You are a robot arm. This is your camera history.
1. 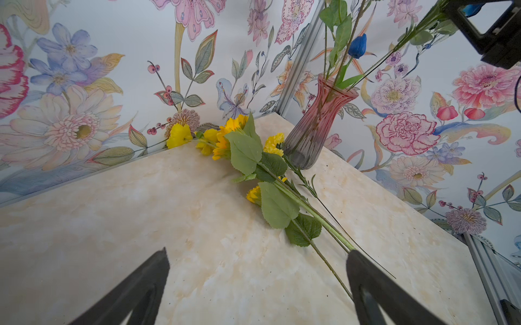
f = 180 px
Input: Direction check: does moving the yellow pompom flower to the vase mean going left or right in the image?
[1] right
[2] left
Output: 1
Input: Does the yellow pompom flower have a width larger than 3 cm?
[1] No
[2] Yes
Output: 2
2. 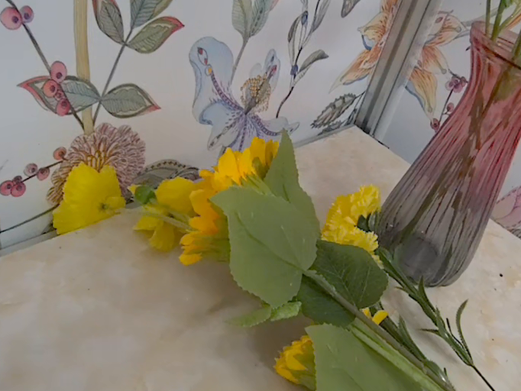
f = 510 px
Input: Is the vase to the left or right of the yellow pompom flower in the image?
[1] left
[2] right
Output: 2
